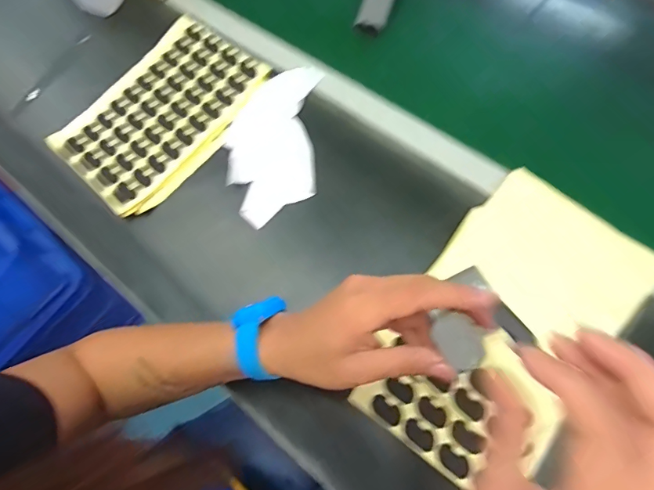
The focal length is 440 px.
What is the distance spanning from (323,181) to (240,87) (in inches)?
6.20

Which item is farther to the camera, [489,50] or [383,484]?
[489,50]

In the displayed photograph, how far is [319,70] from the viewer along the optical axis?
0.50 meters

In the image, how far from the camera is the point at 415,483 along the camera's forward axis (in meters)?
0.40

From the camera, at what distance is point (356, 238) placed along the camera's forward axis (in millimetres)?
463

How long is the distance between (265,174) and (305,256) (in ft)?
0.32

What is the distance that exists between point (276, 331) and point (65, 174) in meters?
0.40

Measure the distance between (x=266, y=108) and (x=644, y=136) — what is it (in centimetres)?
58.7

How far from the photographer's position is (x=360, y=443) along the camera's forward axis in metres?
0.43

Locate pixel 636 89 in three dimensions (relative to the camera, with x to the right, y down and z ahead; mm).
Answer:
(451, -228, 643)

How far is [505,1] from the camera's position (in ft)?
1.94

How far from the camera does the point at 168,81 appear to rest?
515 mm

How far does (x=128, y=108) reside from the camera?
50.6 cm

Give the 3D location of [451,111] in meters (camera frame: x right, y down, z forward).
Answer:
(0.206, -0.223, 0.720)

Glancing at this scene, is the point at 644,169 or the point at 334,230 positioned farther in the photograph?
the point at 644,169

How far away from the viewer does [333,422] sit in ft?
1.44

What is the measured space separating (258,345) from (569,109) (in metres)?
0.64

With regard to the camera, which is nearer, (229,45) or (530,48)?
(229,45)

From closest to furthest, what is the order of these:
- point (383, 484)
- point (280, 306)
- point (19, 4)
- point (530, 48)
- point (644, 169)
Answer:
point (280, 306), point (383, 484), point (530, 48), point (644, 169), point (19, 4)

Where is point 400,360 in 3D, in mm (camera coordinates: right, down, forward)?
(44, 69, 271)

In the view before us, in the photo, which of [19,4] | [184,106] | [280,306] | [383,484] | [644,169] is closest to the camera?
[280,306]

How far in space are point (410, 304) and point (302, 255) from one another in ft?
0.75

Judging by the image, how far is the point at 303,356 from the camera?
0.29 metres
